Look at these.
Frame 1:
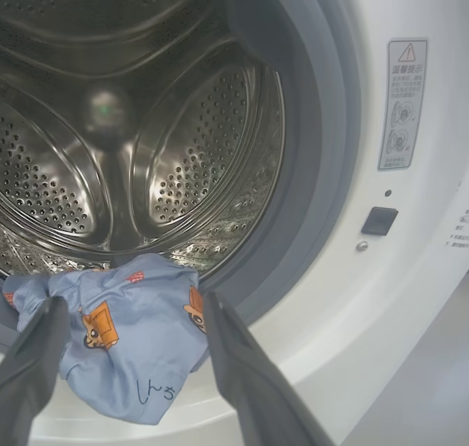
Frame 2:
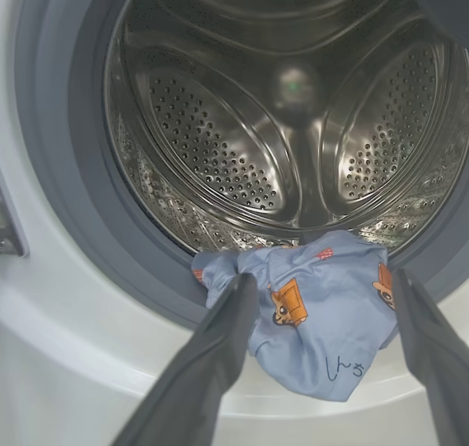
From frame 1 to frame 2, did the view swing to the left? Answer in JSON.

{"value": "yes"}

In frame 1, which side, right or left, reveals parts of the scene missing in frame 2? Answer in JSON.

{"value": "right"}

